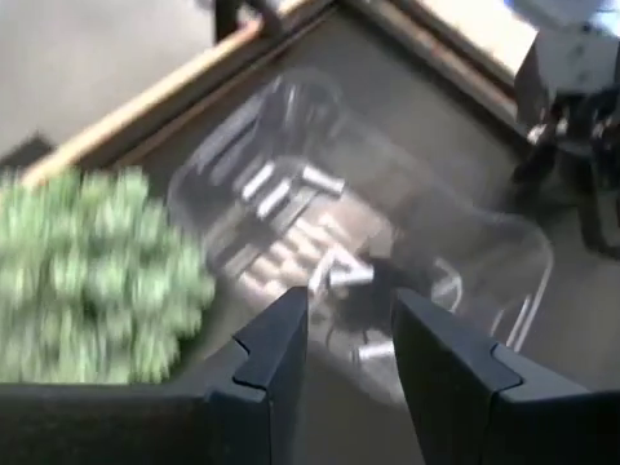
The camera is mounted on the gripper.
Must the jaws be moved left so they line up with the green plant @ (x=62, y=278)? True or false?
true
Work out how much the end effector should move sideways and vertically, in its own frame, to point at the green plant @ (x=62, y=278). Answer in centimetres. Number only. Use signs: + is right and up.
-13.6, -3.6
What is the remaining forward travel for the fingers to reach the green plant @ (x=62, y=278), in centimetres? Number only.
9.3
